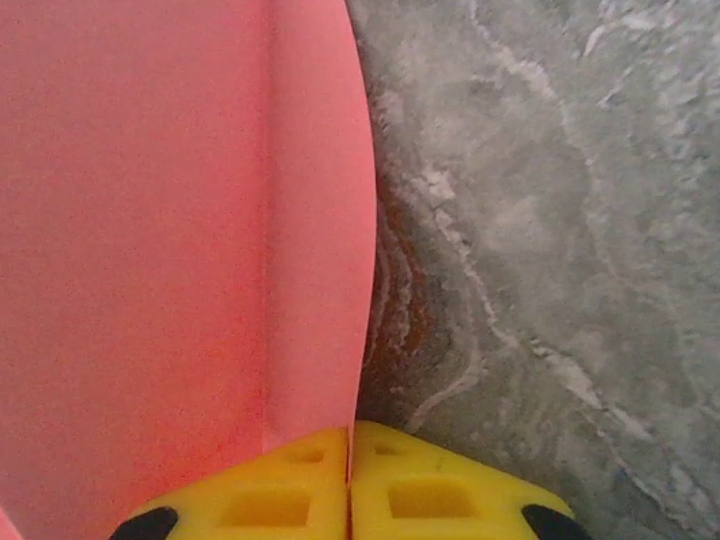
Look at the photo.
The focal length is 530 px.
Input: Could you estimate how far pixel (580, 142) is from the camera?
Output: Roughly 68 millimetres from the viewpoint.
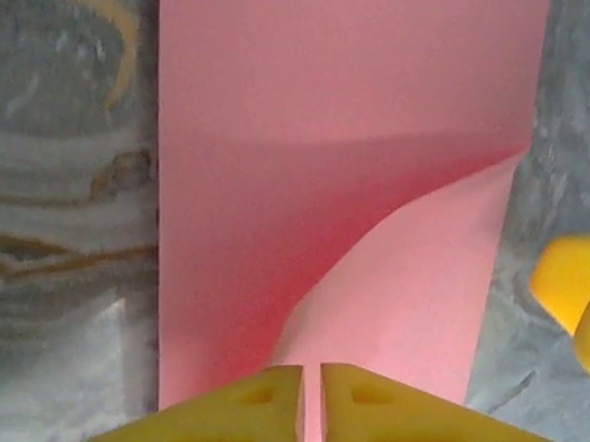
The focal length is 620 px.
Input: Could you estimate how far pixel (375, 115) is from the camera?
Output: Roughly 119 millimetres from the viewpoint.
